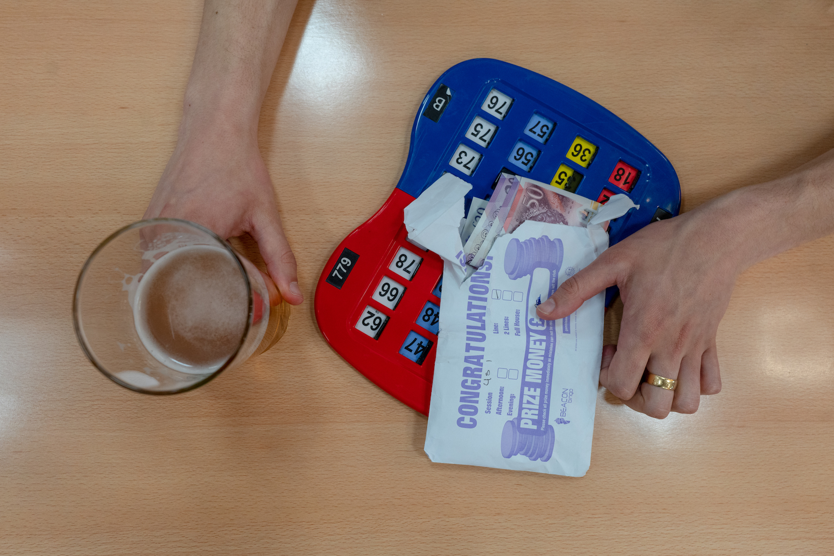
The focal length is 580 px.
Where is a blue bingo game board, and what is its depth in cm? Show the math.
Position in the image: (475, 151)
Opposite edges: (328, 341), (593, 101)
Size in pixels = √((593 - 328)² + (341 - 101)²) = 358 px
Actual size ≈ 25.8 cm
Depth = focal length × actual size / size in pixels = 580 × 25.8 / 358 = 41.8 cm
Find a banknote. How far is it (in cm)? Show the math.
Position in the image: (548, 206)
Opposite edges: (511, 204), (598, 208)
Size in pixels = √((598 - 511)² + (208 - 204)²) = 87 px
Actual size ≈ 6.2 cm
Depth = focal length × actual size / size in pixels = 580 × 6.2 / 87 = 41.3 cm
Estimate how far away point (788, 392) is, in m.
0.41
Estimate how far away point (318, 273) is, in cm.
41.7
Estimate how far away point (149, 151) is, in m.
0.42
